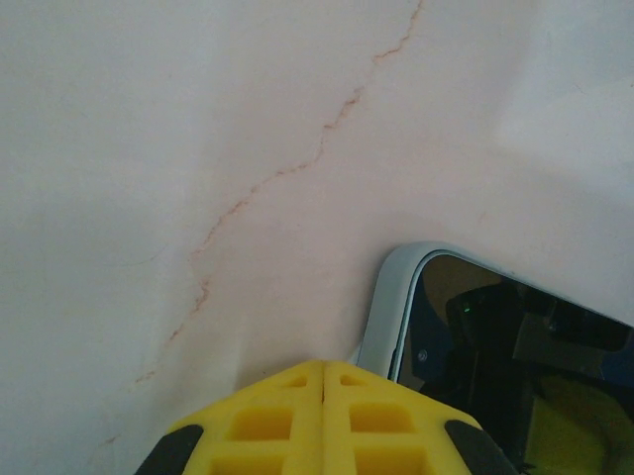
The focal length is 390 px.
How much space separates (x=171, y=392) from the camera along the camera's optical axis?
7.8 cm

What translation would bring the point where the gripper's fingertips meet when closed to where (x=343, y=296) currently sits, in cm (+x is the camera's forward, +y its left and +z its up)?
(0.7, -0.5, 1.9)

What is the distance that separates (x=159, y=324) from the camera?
0.255ft

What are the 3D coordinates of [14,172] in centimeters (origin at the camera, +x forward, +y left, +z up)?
(6.7, 5.3, 1.1)

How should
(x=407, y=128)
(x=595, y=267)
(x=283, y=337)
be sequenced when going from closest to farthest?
(x=283, y=337), (x=407, y=128), (x=595, y=267)

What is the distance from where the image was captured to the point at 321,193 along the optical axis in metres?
0.099

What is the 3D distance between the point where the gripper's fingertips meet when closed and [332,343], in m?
0.010

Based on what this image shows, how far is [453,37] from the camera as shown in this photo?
128 mm

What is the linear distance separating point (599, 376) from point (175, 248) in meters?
0.151

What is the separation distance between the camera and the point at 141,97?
7.8cm

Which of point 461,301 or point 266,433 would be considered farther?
point 461,301

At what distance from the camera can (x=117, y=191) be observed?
0.075m

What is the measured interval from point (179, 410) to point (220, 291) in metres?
0.025

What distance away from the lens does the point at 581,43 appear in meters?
0.173

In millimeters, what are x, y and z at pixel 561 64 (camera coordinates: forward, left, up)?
(164, -103, 73)

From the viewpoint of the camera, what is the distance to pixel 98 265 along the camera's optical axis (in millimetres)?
73

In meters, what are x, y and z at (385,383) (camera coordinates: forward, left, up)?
(0.078, -0.014, -0.029)

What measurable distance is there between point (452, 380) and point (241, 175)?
0.075m

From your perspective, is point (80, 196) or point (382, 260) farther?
point (382, 260)

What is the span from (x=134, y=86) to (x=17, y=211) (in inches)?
1.25

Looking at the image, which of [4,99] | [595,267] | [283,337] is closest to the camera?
[4,99]

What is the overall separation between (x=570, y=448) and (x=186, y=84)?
0.159 metres

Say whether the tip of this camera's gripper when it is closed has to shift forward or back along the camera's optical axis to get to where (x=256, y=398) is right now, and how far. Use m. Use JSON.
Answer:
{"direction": "back", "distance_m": 0.021}

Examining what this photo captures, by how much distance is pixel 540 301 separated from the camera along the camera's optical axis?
0.123m

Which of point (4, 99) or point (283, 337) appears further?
point (283, 337)

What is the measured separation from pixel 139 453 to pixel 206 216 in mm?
49

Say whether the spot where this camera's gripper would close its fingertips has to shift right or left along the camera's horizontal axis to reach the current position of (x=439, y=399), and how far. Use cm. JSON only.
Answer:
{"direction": "right", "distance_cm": 3.0}
